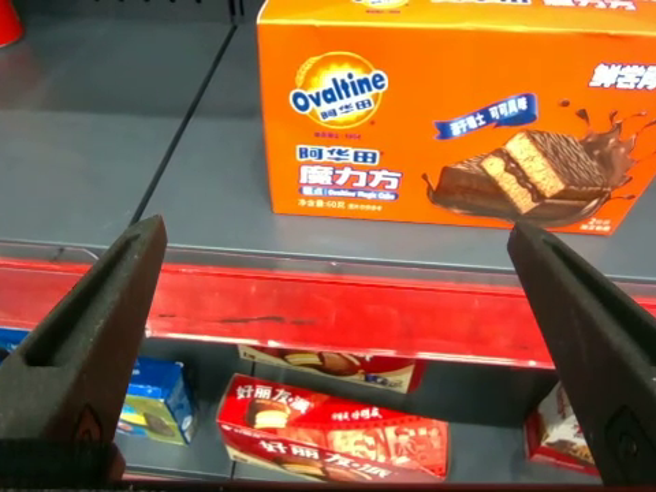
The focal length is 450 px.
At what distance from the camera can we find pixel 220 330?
0.747 feet

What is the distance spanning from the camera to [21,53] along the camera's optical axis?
0.366 metres

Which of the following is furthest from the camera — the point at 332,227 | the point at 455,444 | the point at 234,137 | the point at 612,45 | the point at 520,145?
the point at 455,444

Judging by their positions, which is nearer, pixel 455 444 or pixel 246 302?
pixel 246 302

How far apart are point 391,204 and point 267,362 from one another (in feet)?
1.442

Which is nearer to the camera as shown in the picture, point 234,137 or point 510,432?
point 234,137

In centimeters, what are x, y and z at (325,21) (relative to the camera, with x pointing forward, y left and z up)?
(16.6, 0.1, 8.4)

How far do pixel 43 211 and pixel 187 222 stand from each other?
83 millimetres

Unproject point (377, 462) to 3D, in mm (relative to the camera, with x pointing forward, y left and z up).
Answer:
(452, -50, -219)

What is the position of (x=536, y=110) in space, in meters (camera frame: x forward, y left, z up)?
(0.185, -0.085, 0.055)

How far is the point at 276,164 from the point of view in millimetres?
216

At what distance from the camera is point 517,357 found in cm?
22.4

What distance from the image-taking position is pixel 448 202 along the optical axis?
225mm

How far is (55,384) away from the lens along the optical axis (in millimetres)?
68

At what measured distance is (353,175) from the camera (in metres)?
0.217

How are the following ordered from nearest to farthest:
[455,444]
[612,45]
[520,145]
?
1. [612,45]
2. [520,145]
3. [455,444]

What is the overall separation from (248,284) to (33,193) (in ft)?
0.474

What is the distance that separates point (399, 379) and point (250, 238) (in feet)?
1.396

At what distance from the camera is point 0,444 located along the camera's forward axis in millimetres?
58

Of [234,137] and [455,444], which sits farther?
[455,444]

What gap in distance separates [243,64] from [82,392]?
0.333 m

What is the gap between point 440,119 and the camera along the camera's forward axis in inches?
7.55

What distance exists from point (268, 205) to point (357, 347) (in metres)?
0.090
